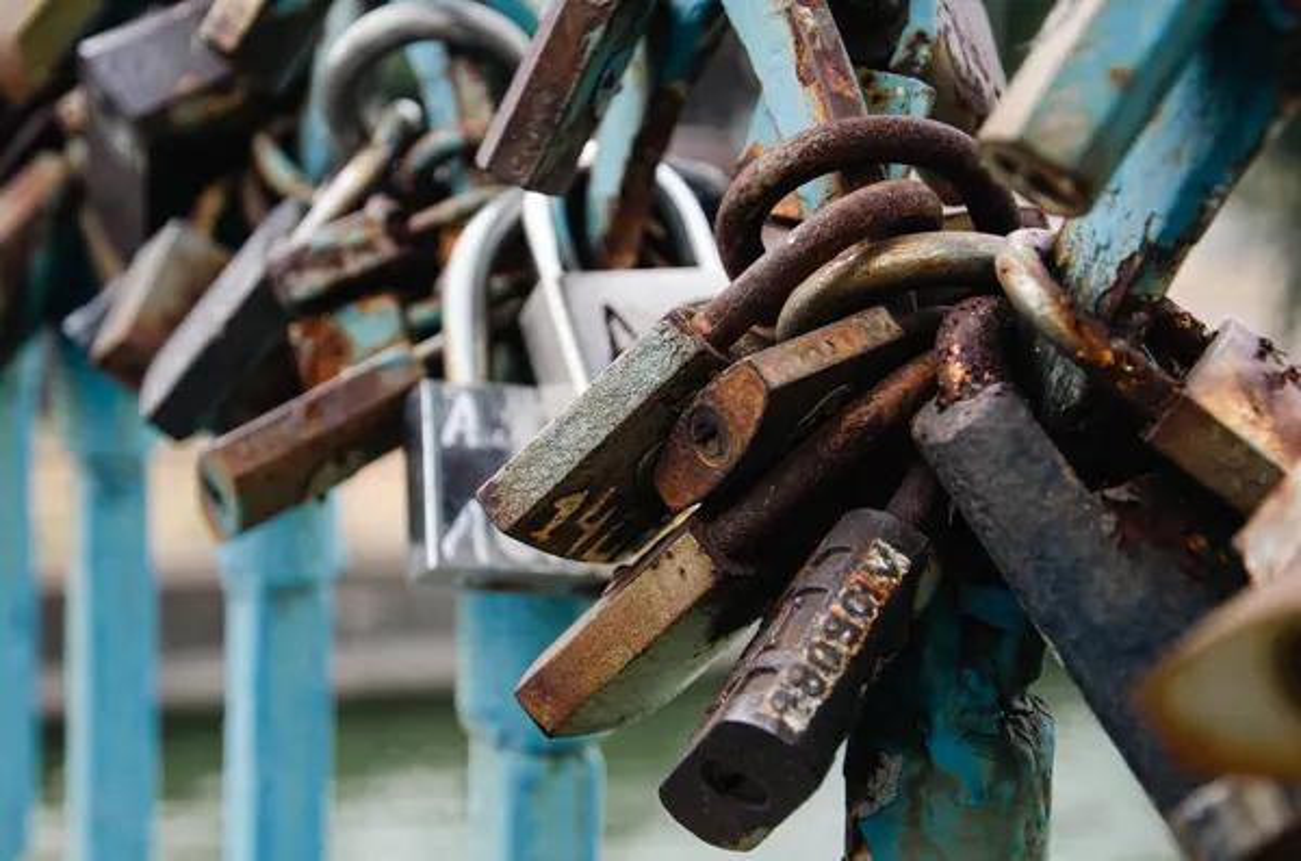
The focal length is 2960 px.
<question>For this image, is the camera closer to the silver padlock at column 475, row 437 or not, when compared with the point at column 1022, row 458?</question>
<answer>No</answer>
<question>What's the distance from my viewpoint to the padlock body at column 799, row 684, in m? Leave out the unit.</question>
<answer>0.434</answer>
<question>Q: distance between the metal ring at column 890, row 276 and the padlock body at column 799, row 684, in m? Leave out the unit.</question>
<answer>0.070</answer>
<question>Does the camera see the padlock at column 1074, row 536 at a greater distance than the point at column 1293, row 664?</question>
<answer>Yes</answer>
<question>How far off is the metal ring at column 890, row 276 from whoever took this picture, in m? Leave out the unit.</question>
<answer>0.463</answer>
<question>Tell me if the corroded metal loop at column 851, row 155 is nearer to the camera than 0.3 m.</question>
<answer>No</answer>
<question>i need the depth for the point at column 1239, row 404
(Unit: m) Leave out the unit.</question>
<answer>0.420</answer>
